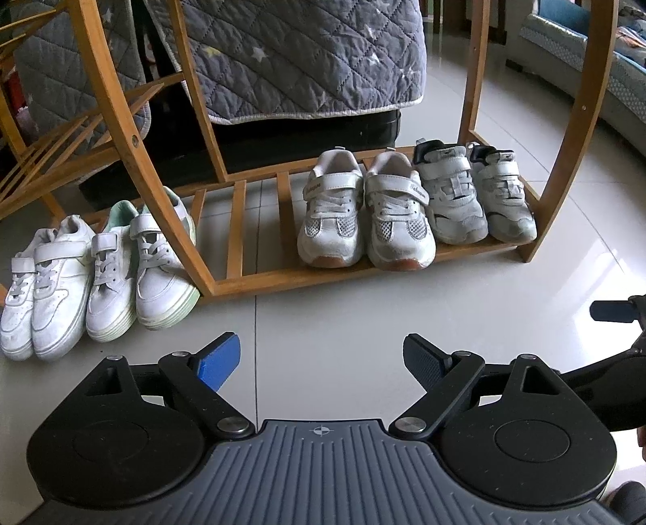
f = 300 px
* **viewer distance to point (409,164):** 34 cm.
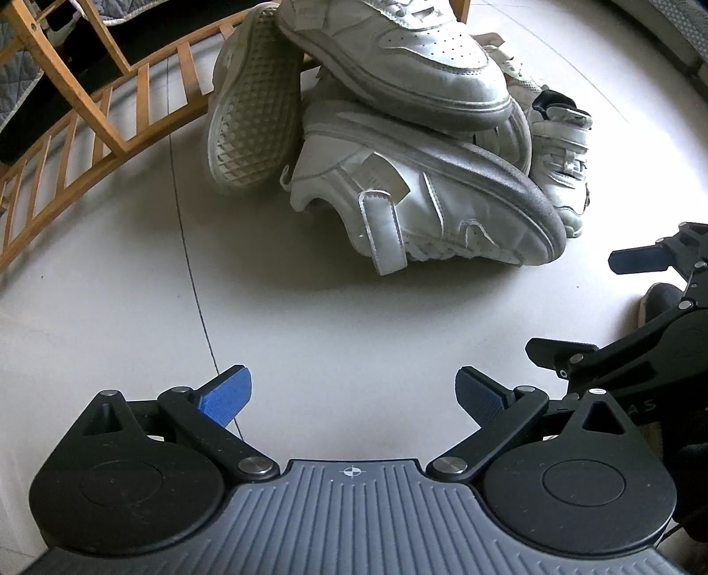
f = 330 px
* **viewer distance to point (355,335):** 26 cm.
